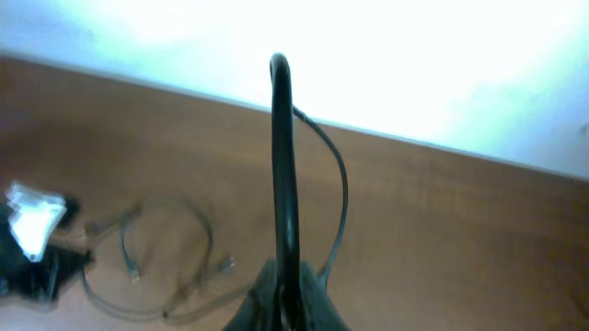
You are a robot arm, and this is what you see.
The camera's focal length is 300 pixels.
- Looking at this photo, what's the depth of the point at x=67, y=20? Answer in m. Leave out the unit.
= 0.654
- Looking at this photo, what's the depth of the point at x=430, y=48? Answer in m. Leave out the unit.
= 0.458
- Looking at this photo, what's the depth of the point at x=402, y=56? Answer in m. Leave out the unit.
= 0.485
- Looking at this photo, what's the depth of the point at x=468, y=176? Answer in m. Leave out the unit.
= 0.617
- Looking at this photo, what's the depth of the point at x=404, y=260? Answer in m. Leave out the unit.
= 0.543
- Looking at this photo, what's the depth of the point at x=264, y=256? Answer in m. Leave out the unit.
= 0.552
